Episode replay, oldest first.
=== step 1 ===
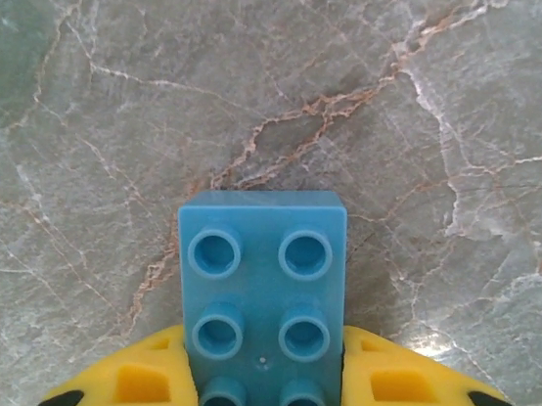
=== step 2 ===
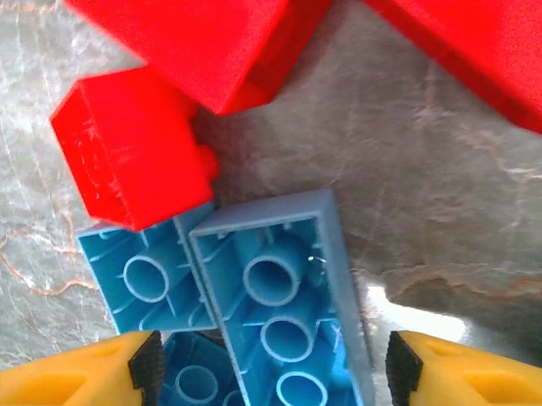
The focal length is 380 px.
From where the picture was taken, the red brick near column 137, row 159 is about 7.8 cm away.
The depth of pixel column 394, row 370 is 8.8 cm.
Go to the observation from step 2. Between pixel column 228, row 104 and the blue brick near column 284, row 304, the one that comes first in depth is pixel column 228, row 104.
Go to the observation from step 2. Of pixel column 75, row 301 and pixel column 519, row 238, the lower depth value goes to pixel column 519, row 238.
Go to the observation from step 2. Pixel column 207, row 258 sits 9.0 cm from the camera.
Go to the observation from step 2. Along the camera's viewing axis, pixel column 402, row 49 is 8.7 cm out.
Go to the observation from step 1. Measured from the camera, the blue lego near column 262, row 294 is 7.4 cm away.
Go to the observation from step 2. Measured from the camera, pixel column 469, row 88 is 8.4 cm away.
